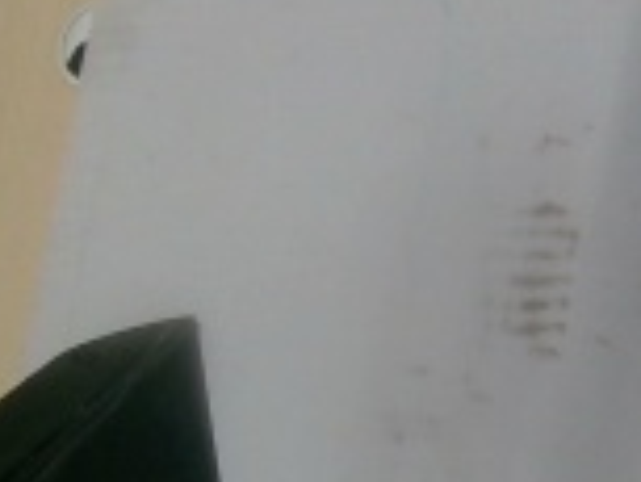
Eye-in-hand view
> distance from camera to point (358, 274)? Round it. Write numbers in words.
Forty-five centimetres
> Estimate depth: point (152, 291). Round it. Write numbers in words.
Forty-nine centimetres
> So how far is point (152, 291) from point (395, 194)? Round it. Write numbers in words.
Thirteen centimetres
